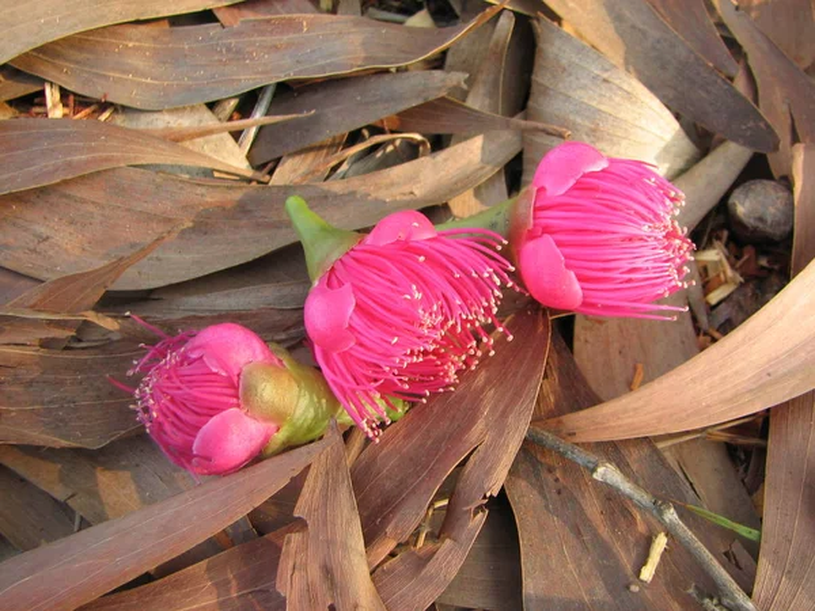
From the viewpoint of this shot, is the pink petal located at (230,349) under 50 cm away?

yes

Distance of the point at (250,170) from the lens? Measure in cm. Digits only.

28.2

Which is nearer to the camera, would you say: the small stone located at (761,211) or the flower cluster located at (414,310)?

flower cluster

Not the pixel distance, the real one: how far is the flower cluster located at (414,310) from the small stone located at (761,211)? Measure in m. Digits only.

0.095

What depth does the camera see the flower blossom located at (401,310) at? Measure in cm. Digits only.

24.2

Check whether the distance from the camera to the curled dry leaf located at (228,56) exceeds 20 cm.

yes

